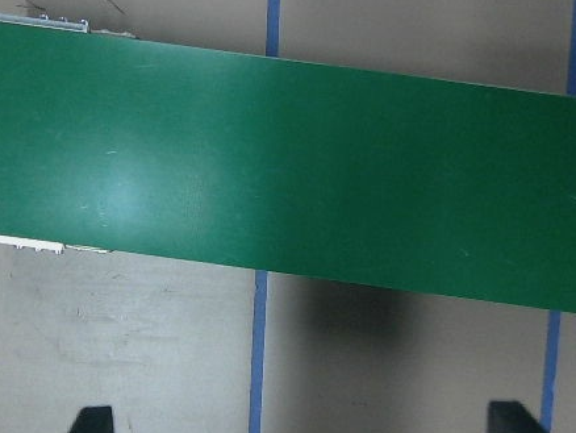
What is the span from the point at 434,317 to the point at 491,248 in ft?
0.32

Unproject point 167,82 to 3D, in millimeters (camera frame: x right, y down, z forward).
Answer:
(-84, -94, 419)

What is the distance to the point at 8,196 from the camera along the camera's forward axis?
1.376 ft

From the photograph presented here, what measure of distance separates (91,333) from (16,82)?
0.21 m

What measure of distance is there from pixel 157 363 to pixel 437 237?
25.2 centimetres

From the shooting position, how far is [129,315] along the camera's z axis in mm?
505

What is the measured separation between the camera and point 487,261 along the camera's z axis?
440 mm

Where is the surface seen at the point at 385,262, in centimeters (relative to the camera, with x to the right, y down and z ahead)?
(6.9, 3.2, 43.7)

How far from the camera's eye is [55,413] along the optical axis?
1.677 ft

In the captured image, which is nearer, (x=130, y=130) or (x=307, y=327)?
(x=130, y=130)

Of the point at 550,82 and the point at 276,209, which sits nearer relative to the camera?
the point at 276,209

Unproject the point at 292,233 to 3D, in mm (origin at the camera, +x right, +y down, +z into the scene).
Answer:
(3, 12, 432)

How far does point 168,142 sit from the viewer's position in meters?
0.42

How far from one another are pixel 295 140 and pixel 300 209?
4.9 centimetres

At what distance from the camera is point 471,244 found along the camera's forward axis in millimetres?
439

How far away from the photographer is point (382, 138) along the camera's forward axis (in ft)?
1.41

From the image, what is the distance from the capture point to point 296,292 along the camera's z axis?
50.8cm

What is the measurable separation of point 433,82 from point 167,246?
21.9 cm

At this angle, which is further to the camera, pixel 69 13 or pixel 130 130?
pixel 69 13

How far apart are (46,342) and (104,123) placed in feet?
0.68

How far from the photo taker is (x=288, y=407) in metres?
0.52
